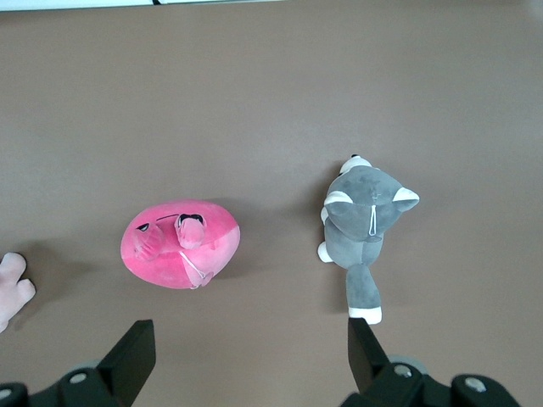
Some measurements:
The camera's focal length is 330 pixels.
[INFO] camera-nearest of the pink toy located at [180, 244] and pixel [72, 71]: the pink toy located at [180, 244]
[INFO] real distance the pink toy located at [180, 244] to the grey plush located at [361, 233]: 10.4 inches
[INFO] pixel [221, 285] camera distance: 24.8 inches
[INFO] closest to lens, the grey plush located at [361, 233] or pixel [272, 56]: the grey plush located at [361, 233]
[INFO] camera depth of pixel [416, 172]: 24.6 inches
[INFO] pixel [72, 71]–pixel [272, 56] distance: 14.3 inches
